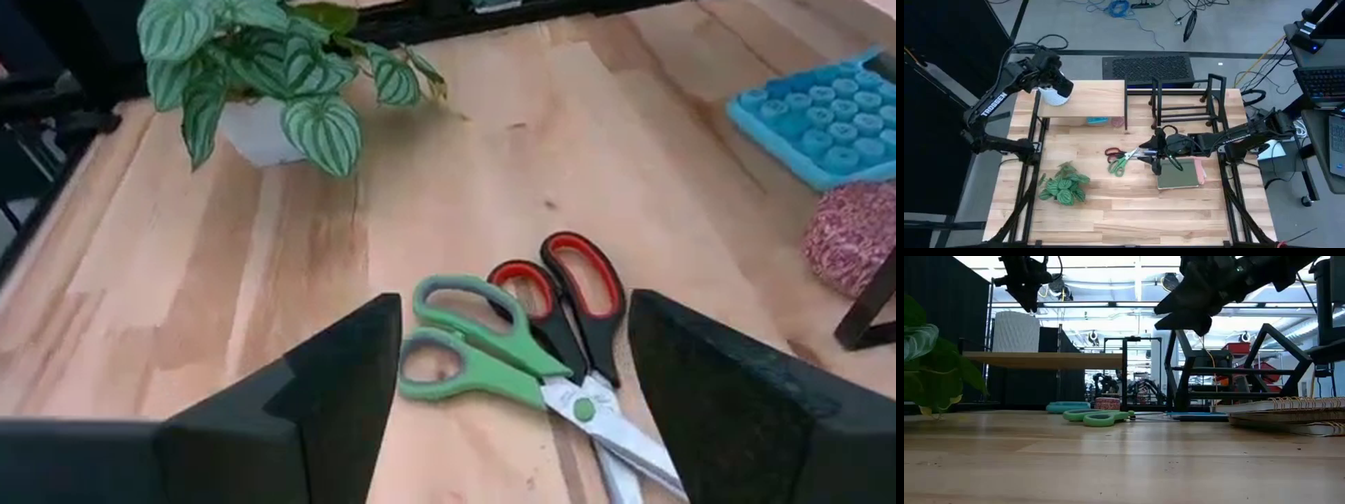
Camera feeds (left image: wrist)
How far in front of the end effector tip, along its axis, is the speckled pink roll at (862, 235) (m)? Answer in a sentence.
In the pointing direction, the distance still to close between the jaws and the speckled pink roll at (862, 235) is 0.145 meters.

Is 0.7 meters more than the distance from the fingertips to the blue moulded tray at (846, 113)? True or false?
true

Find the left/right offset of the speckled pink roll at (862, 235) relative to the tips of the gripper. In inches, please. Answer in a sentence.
The left-right offset of the speckled pink roll at (862, 235) with respect to the end effector is 7.6 inches to the right.

